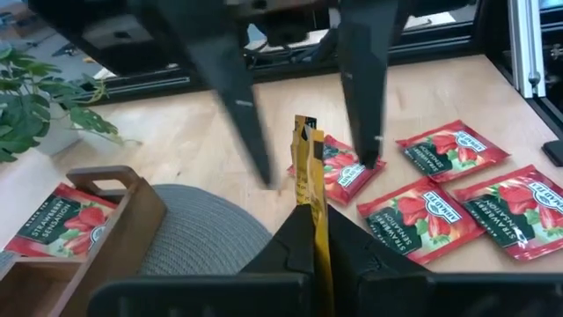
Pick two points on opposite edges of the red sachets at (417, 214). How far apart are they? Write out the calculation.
Actual size ≈ 6.4 cm
Edge pixels: (403, 187), (439, 256)
Size in the image = √((439 - 403)² + (256 - 187)²) = 78 px
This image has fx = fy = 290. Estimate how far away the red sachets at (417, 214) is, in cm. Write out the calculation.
Depth = focal length · actual size / size in the image = 290 · 6.4 / 78 = 23.8 cm
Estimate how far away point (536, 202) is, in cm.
21.1
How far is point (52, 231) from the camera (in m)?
0.239
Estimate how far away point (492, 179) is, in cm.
23.5
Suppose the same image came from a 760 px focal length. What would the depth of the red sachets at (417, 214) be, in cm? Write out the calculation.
Depth = focal length · actual size / size in the image = 760 · 6.4 / 78 = 62.4 cm
